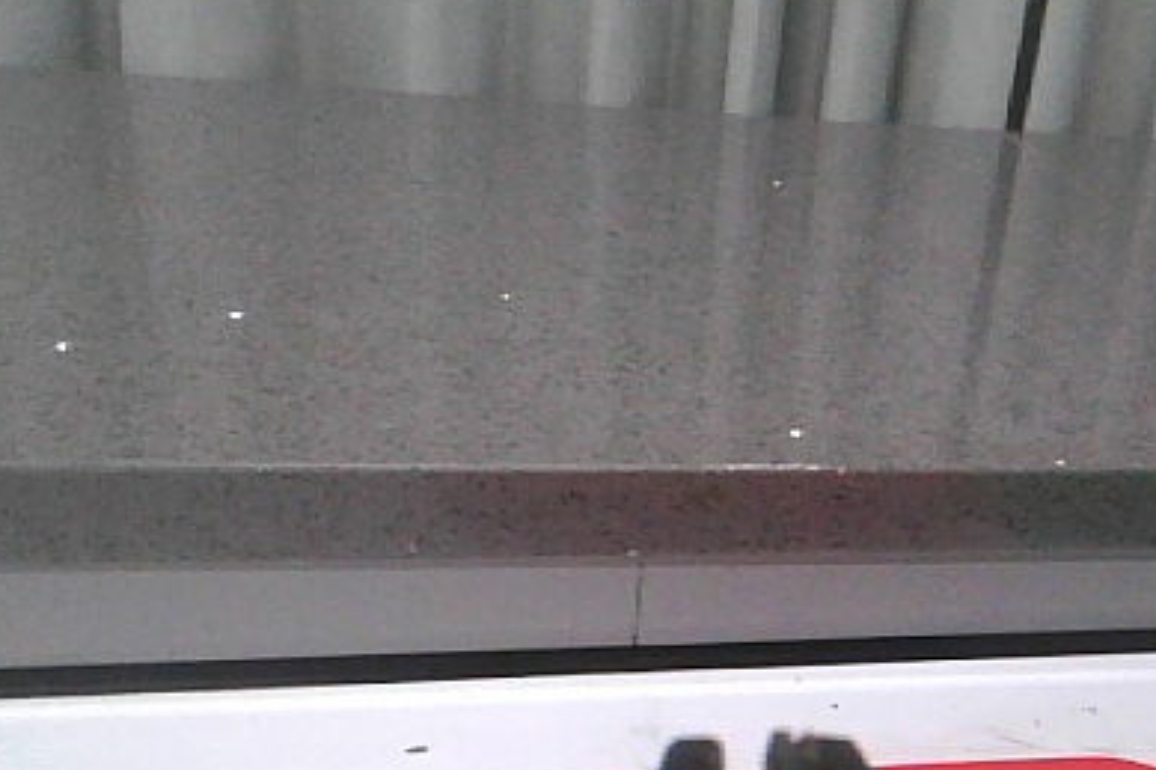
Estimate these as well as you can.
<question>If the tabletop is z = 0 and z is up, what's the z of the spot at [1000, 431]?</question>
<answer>96 mm</answer>
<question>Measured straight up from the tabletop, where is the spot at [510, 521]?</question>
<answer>73 mm</answer>
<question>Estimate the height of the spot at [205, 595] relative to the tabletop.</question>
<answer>39 mm</answer>
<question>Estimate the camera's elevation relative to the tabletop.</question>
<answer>338 mm</answer>
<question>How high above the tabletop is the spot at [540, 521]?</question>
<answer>73 mm</answer>
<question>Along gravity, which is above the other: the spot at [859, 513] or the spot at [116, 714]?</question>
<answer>The spot at [859, 513]</answer>
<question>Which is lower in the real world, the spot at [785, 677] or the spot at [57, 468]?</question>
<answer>The spot at [785, 677]</answer>
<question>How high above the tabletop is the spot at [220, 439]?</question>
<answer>96 mm</answer>
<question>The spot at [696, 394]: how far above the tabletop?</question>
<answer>96 mm</answer>
